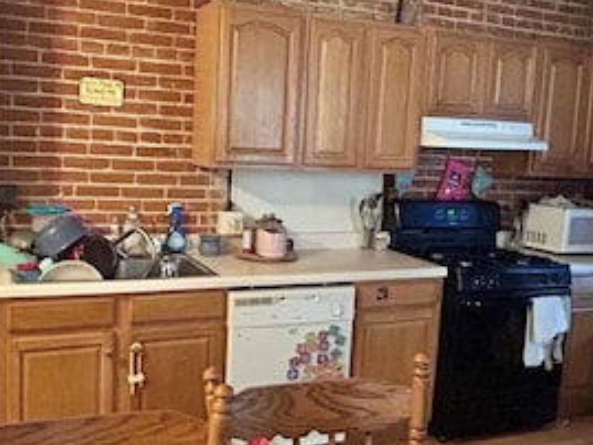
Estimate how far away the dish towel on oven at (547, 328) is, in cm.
340.6
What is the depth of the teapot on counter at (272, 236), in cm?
320.7
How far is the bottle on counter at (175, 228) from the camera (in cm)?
323.6
